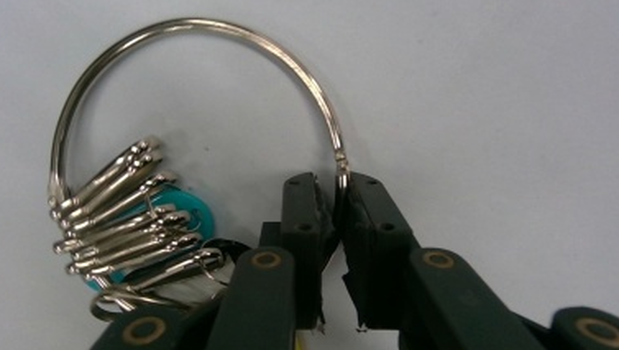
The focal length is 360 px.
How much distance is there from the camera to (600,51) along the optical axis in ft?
0.344

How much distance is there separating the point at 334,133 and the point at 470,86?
4.3cm

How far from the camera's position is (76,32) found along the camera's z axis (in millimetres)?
103

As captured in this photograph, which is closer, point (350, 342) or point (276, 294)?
point (276, 294)

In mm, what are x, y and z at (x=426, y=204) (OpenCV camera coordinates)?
(36, 9, 113)

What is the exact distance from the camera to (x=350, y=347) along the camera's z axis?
121mm

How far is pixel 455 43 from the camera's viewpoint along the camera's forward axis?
10.4 centimetres

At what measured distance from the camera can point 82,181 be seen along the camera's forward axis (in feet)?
0.360

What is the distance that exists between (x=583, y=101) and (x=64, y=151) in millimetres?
155

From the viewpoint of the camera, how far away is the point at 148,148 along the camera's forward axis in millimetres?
101

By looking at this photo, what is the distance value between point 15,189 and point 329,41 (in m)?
0.109

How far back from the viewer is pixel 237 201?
0.366 ft

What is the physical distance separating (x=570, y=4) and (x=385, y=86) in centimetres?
5.6

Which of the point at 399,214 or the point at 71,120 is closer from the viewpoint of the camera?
the point at 399,214

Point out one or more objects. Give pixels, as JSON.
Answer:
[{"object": "large key ring", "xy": [199, 27]}]

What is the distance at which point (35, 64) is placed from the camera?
0.104 metres

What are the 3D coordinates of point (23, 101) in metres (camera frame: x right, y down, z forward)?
(-0.087, -0.023, 0.106)
